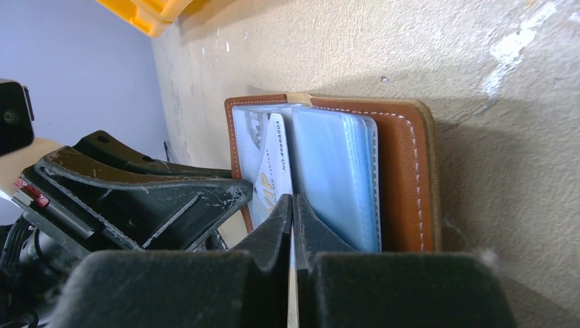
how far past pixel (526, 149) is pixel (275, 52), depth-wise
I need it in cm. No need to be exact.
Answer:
By about 9 centimeters.
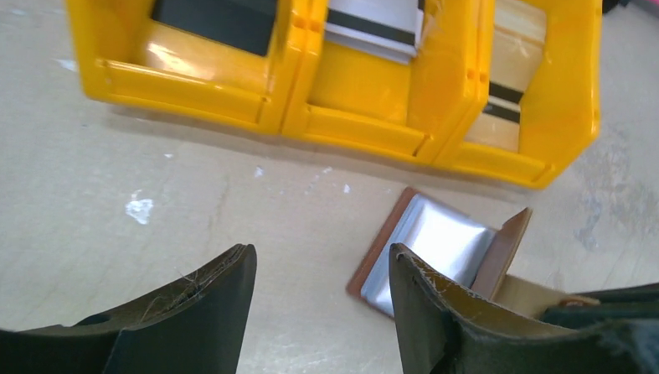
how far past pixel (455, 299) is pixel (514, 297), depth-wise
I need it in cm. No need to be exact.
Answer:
By about 11 centimeters.
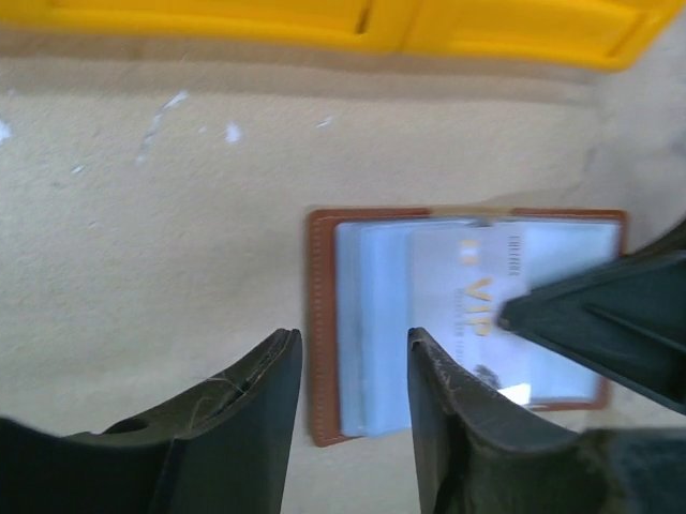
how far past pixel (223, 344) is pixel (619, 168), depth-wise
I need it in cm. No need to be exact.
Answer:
By about 6 centimeters.
